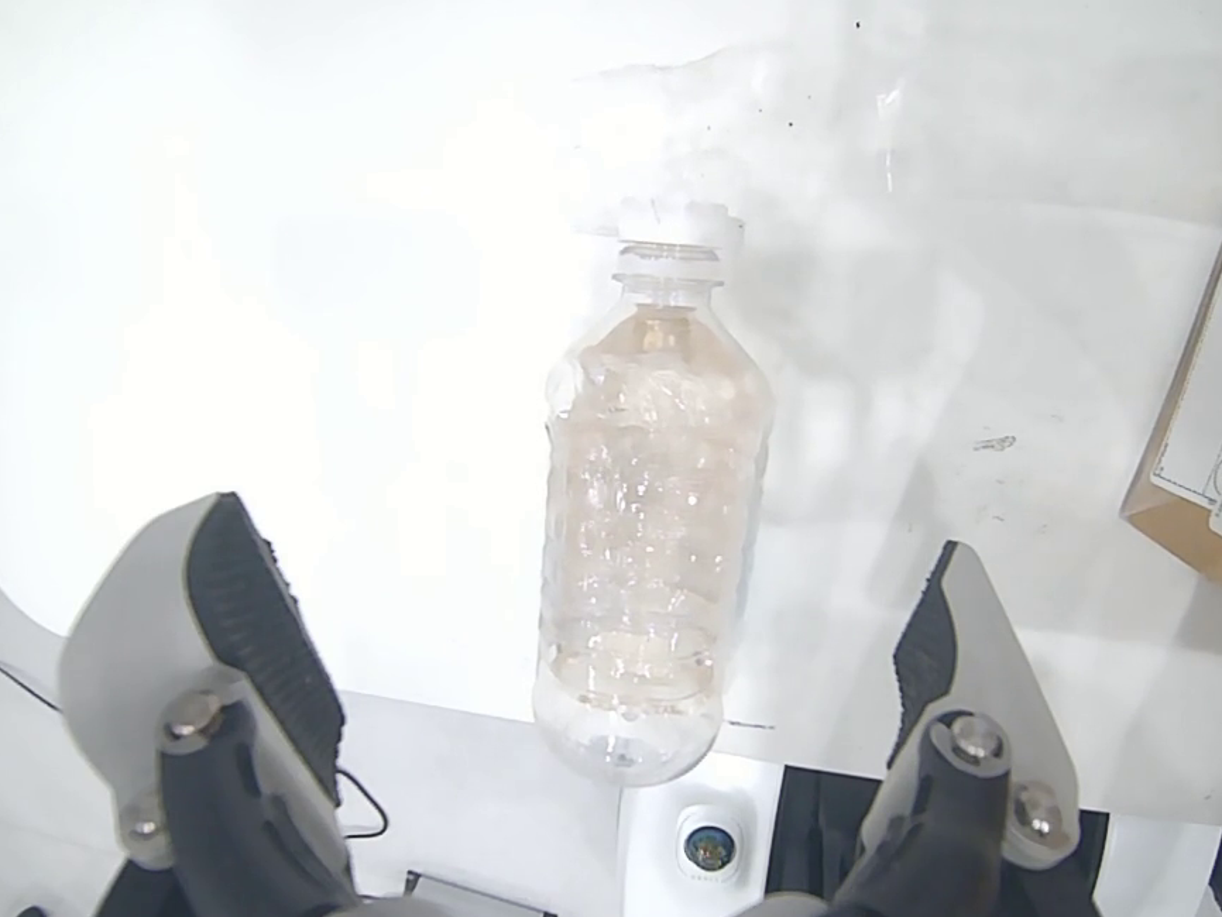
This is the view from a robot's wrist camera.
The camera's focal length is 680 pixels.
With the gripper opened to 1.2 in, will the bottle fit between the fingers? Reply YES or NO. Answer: NO.
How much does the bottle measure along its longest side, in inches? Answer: About 6.9 in.
